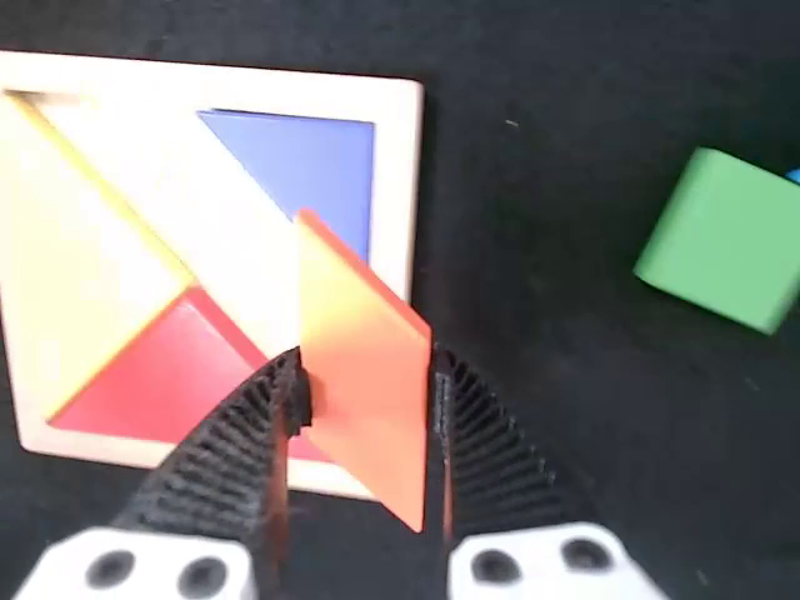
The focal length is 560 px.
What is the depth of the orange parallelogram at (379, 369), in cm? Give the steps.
Physical size ≈ 2.8 cm
Edge pixels: (307, 372), (429, 368)
Size in the image = √((429 - 307)² + (372 - 368)²) = 122 px
Depth = focal length · physical size / size in the image = 560 · 2.8 / 122 = 12.9 cm
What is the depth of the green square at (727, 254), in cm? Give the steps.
Physical size ≈ 3.6 cm
Edge pixels: (705, 308), (763, 170)
Size in the image = √((763 - 705)² + (308 - 170)²) = 150 px
Depth = focal length · physical size / size in the image = 560 · 3.6 / 150 = 13.4 cm
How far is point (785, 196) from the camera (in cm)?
13.8
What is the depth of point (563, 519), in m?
0.08
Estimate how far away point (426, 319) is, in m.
0.17
